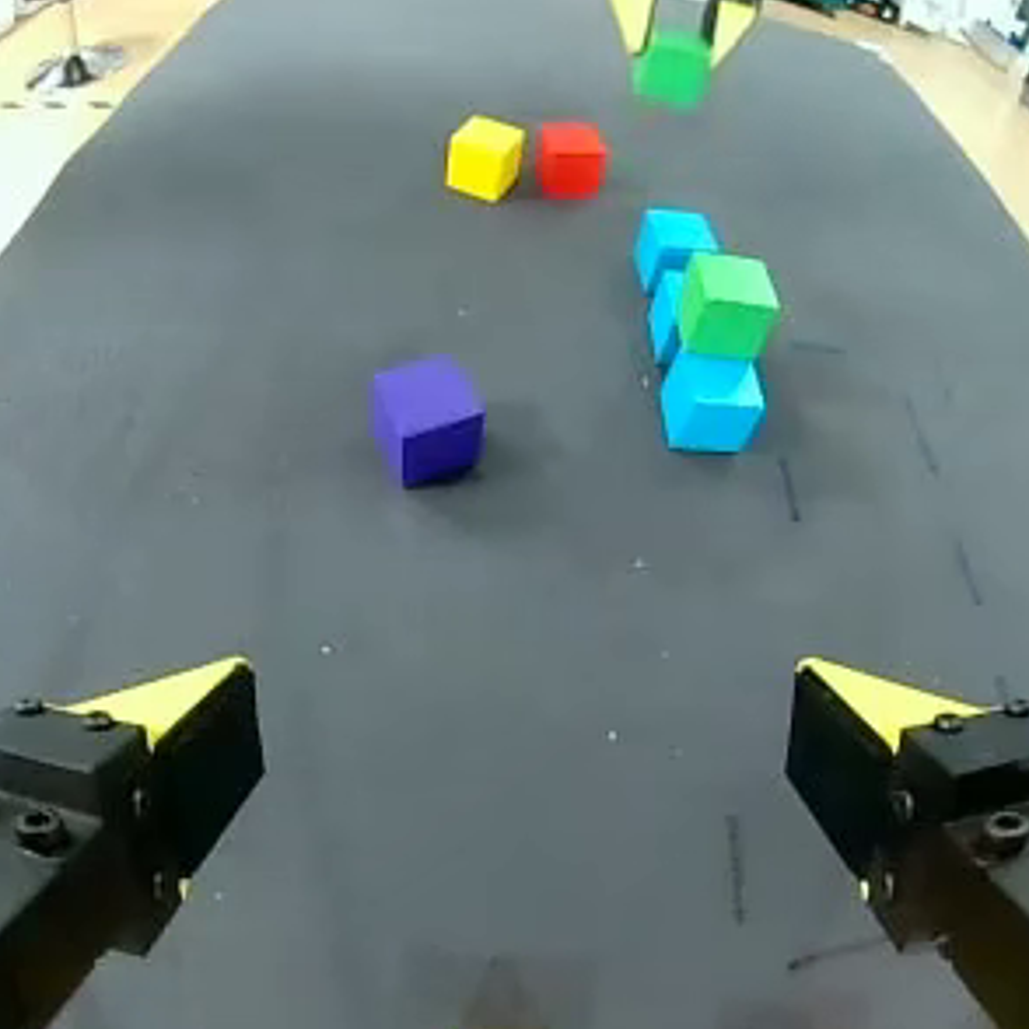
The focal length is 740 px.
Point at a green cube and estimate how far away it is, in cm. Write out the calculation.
Location: (726, 313)
Edge pixels: (723, 354), (735, 257)
Size in pixels = sqrt((735 - 723)^2 + (354 - 257)^2) = 98 px
Actual size ≈ 3.9 cm
Depth = focal length * actual size / size in pixels = 740 * 3.9 / 98 = 29.4 cm
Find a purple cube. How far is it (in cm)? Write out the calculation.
Location: (425, 400)
Edge pixels: (412, 361), (445, 476)
Size in pixels = sqrt((445 - 412)^2 + (476 - 361)^2) = 120 px
Actual size ≈ 4.2 cm
Depth = focal length * actual size / size in pixels = 740 * 4.2 / 120 = 25.9 cm
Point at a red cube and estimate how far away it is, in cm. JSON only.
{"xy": [572, 148], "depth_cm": 37.5}
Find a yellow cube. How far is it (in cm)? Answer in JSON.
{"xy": [484, 148], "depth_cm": 35.9}
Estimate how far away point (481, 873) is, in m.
0.18
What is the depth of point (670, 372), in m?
0.30
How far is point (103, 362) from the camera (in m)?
0.27
